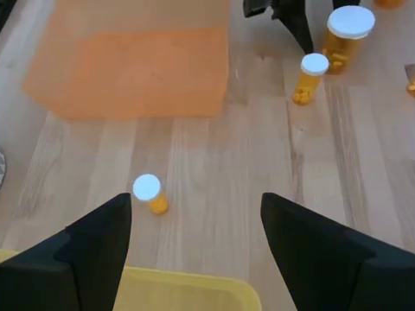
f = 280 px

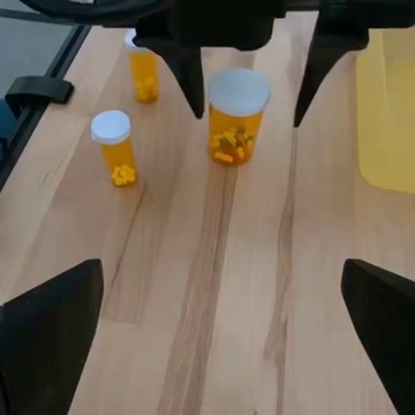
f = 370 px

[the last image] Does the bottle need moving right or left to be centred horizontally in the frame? right
